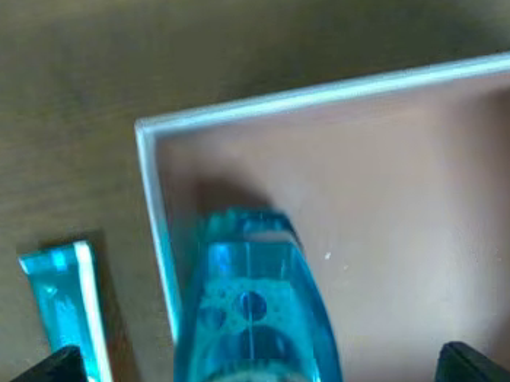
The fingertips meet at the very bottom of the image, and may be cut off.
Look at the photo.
The left/right displacement of the teal toothpaste tube located at (66, 321) relative to the tool tip is 10 centimeters left.
The fingertips would come level with the teal toothpaste tube located at (66, 321) after a forward move of 11 centimeters.
